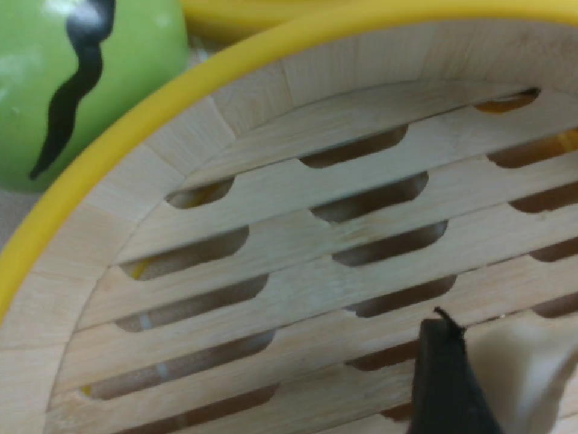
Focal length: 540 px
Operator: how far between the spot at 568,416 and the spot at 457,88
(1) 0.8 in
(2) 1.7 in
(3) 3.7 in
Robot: 3
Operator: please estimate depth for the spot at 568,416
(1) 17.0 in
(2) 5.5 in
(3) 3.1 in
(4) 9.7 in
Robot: 2
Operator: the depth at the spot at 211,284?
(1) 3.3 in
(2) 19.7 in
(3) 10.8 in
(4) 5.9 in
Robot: 4
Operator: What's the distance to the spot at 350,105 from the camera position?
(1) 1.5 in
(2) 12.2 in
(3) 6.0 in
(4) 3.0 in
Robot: 3
